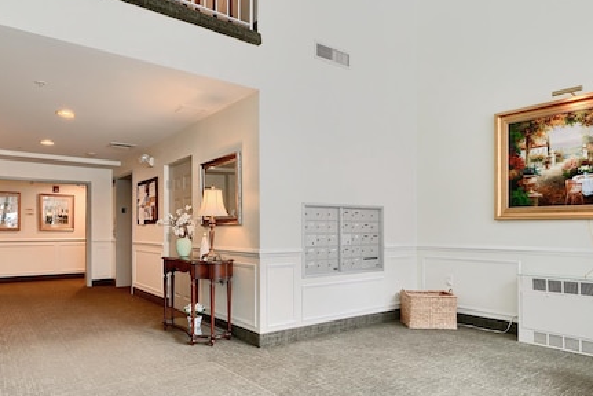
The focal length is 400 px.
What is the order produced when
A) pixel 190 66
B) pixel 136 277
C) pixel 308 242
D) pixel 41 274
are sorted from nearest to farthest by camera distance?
pixel 190 66
pixel 308 242
pixel 136 277
pixel 41 274

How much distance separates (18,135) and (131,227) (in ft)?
9.20

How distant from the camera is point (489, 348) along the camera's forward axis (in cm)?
394

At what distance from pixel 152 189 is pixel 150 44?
11.3 ft

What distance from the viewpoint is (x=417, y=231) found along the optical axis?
5.49 meters

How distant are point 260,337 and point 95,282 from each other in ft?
18.9

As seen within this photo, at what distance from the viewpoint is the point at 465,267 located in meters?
4.98

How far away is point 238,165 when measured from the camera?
4.27 metres

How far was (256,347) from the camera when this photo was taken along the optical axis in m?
3.85

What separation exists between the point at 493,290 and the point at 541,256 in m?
0.64

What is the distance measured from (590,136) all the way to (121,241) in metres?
7.76

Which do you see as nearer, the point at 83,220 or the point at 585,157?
the point at 585,157

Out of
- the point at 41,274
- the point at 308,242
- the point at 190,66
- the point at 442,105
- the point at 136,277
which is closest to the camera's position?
the point at 190,66

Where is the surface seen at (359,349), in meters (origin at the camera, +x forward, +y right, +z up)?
(3.81, 0.60, -1.47)

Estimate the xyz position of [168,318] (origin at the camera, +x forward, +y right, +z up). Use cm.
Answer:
(514, -171, -161)

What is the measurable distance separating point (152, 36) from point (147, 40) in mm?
58

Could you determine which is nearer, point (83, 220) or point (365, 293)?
point (365, 293)

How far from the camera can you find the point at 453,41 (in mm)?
5307

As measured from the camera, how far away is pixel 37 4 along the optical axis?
2.89 metres

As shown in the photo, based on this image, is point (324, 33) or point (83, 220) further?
point (83, 220)

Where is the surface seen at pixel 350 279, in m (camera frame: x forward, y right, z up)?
(4.69, 0.62, -0.97)

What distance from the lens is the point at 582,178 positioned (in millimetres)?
4190

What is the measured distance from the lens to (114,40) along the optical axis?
3207 millimetres
